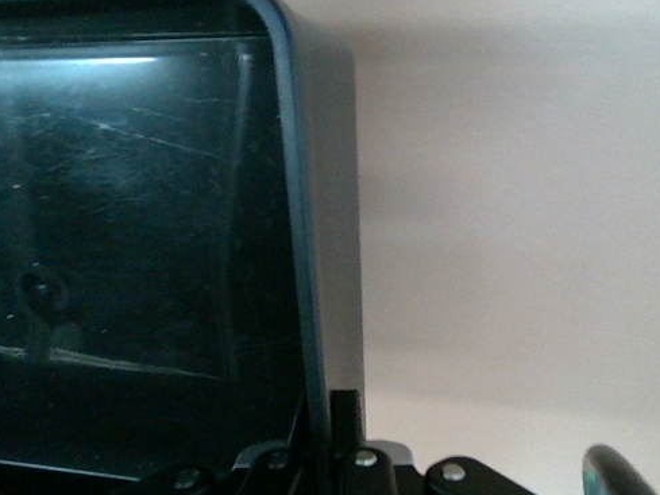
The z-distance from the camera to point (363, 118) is 31.2 cm.
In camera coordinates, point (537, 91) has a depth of 27.8 cm.
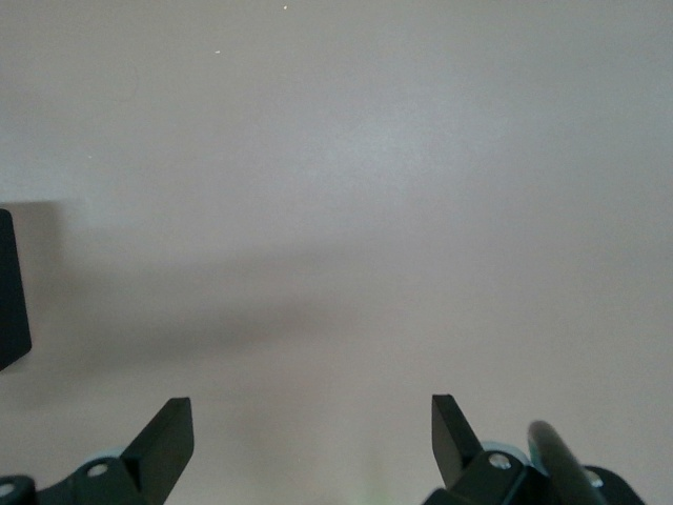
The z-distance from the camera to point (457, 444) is 11.6 cm.
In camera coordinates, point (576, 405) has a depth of 66.4 cm.
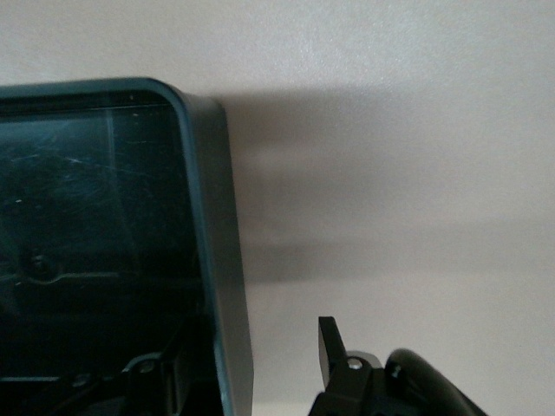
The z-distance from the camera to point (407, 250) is 22.6 cm.
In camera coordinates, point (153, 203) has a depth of 21.3 cm.
